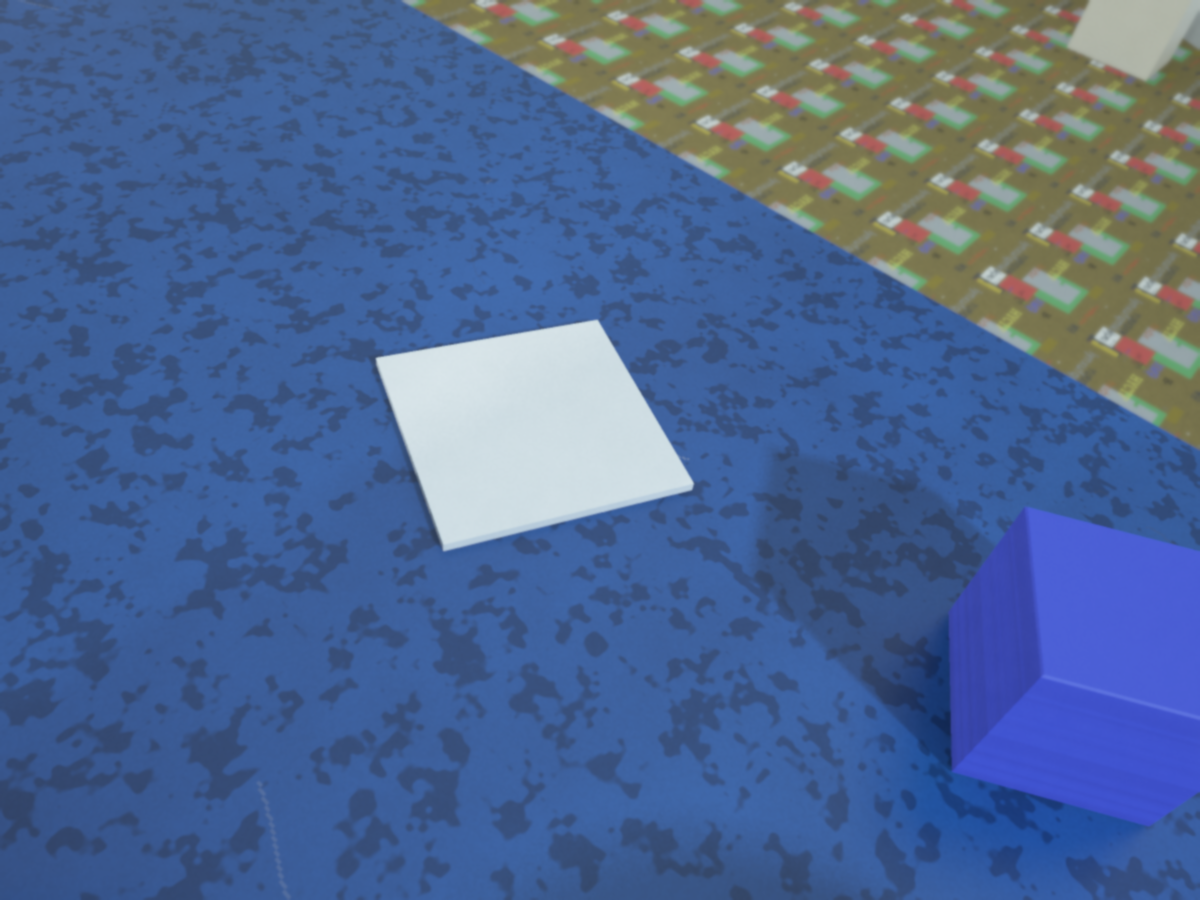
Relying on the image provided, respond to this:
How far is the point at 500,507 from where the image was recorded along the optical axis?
198 millimetres

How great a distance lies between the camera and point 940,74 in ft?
7.08

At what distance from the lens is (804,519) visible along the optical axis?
20.9 cm

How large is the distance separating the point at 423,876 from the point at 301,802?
0.02m

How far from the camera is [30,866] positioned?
14.4 centimetres

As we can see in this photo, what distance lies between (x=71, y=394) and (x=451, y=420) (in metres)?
0.08

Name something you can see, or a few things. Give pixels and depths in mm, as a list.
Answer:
- tile (527, 432): 213 mm

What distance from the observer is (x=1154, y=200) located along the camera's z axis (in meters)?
1.89

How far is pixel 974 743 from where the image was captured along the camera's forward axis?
166 millimetres

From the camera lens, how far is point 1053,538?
166mm

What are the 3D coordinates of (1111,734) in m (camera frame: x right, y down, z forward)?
(0.082, 0.046, 0.153)

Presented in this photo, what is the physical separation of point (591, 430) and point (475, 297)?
0.06 metres

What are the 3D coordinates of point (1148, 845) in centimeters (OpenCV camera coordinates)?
(9.7, 7.0, 16.8)

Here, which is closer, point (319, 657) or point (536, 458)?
point (319, 657)

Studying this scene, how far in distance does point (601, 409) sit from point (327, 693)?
8.9 centimetres

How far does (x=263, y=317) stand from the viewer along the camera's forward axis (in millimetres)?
231

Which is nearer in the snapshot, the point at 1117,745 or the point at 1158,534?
the point at 1117,745

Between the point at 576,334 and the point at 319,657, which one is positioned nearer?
the point at 319,657
